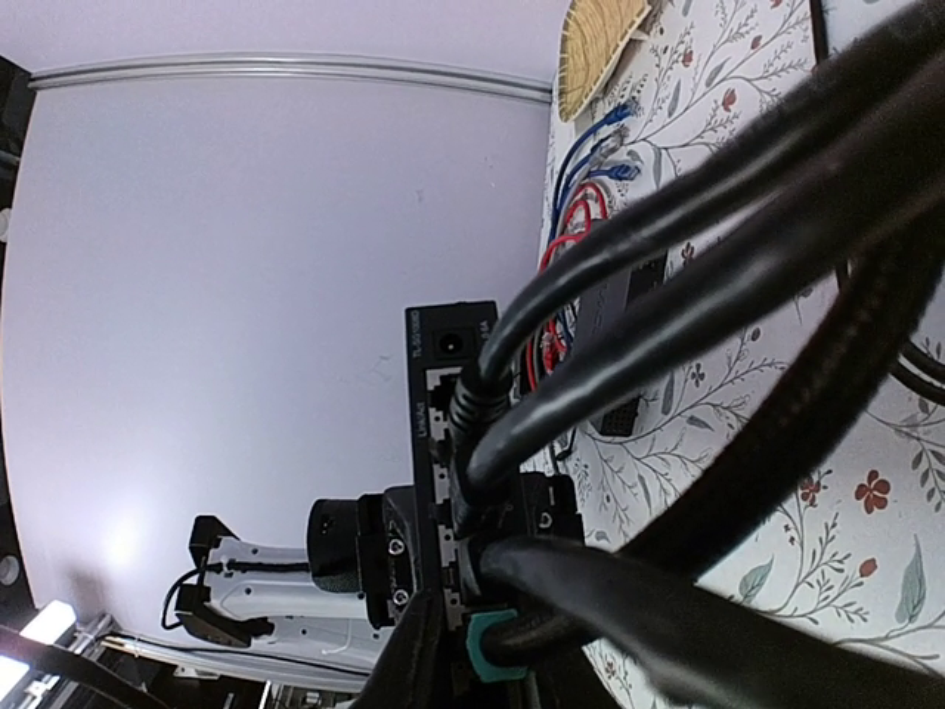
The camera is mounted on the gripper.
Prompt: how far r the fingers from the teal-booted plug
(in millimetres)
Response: 24

